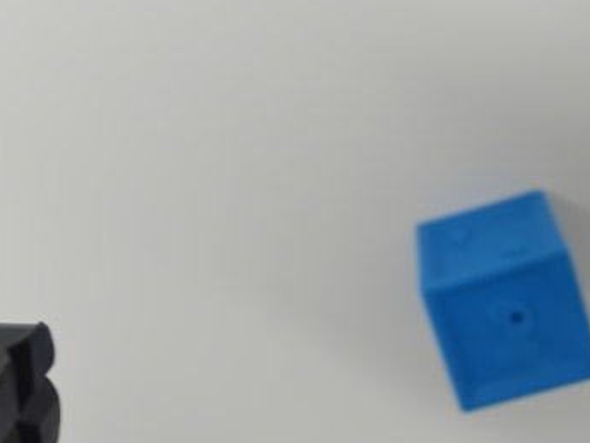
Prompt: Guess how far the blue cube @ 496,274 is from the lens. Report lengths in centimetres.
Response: Its depth is about 29.5 centimetres.

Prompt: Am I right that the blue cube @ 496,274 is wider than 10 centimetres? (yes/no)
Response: No

